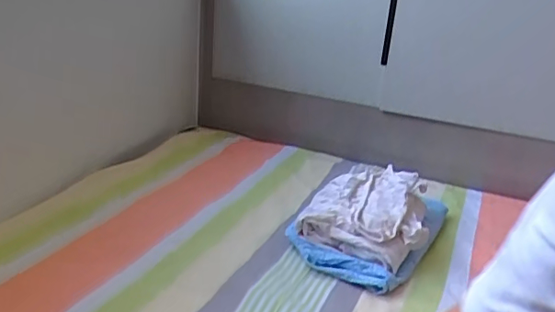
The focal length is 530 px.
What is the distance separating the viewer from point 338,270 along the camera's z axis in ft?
2.69

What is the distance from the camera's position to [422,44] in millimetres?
1225

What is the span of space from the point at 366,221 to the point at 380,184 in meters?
0.12

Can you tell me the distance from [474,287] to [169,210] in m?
0.87

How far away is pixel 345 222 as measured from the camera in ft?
2.79

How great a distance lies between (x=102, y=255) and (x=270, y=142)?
572 millimetres

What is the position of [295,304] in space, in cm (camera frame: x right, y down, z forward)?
(2.6, 21.5, 76.3)

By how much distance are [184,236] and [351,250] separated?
0.959 feet

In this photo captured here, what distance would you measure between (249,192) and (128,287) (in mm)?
390

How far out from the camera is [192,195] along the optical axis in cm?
118.9

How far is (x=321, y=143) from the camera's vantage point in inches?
52.16

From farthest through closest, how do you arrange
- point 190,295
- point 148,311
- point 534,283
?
1. point 190,295
2. point 148,311
3. point 534,283

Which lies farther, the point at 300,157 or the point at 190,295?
the point at 300,157

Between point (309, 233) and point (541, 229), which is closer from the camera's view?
point (541, 229)

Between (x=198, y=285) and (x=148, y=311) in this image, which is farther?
(x=198, y=285)

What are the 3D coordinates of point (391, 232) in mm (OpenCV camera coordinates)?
(183, 122, 839)

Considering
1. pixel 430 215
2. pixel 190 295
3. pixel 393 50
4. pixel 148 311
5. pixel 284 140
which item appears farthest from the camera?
pixel 284 140

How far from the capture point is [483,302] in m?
0.30

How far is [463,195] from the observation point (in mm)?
1158

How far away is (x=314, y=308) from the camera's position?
0.76 metres

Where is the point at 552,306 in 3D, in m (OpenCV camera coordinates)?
(0.140, 0.077, 0.268)

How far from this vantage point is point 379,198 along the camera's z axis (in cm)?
90.3

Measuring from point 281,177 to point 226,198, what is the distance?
20.7 centimetres
